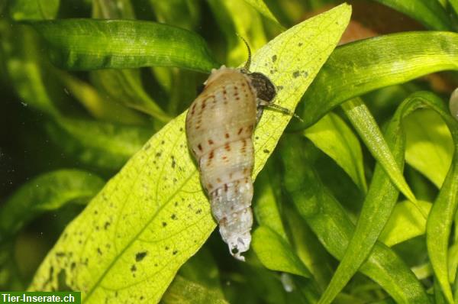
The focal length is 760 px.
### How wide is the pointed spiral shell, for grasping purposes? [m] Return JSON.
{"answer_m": 0.007}

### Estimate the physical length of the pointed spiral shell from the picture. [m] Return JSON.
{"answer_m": 0.022}

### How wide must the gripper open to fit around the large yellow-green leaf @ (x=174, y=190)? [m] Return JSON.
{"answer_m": 0.015}

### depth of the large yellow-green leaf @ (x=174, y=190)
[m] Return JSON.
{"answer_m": 0.088}

